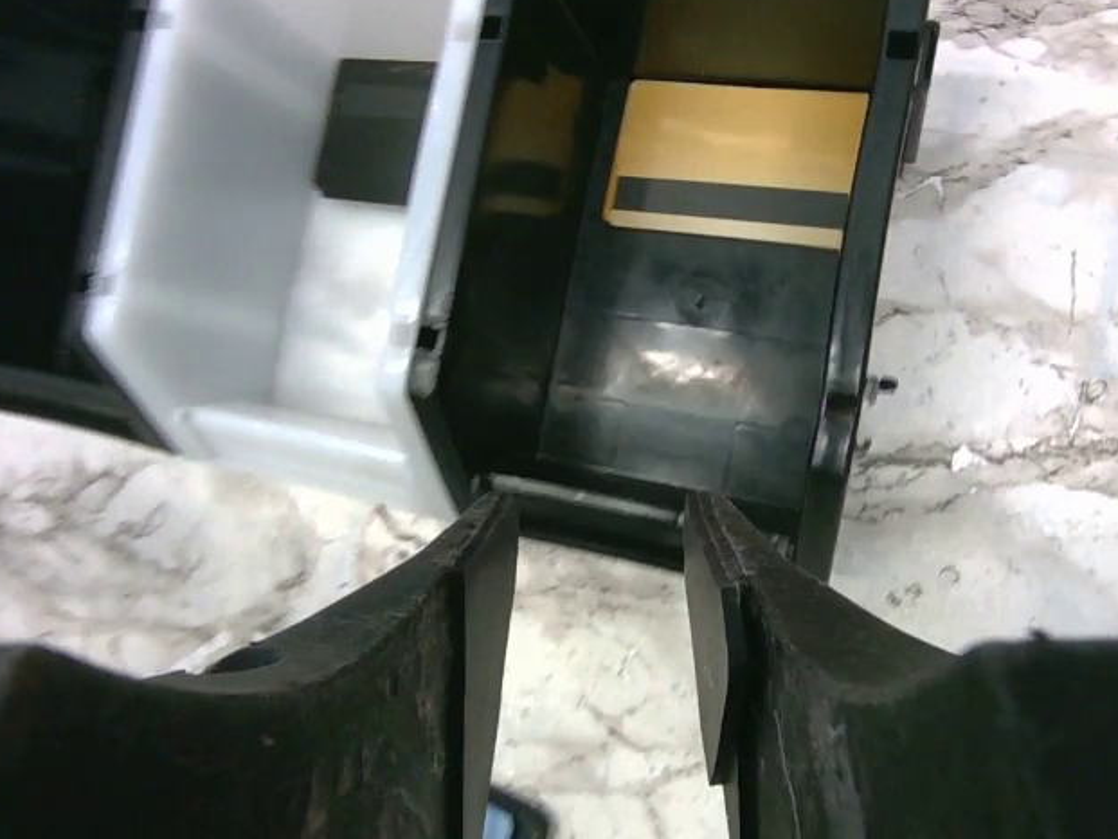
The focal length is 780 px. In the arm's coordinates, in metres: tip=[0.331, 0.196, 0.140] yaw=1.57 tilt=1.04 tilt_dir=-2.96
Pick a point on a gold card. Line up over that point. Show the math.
Gold card: pixel (735, 162)
Going straight down, the gripper lands at: (721, 511)
Gap right in the image: about 0.010 m
Gap up in the image: about 0.121 m
Image right, in the arm's axes = (cos(yaw), sin(yaw)) = (cos(1.57), sin(1.57)) = (0.001, 1.000)
Image up, in the arm's axes = (-sin(yaw), cos(yaw)) = (-1.000, 0.001)
Move = gap right * image right + gap up * image up = 0.010 * (0.001, 1.000) + 0.121 * (-1.000, 0.001) = (-0.121, 0.010) m
Target = tip + move = (0.331, 0.196) + (-0.121, 0.010) = (0.210, 0.206) m
Distance to move = sqrt((-0.121)^2 + 0.010^2) = 0.121 m
Lined up before the move (within 0.02 m)? 0.121 >= 0.02, so no
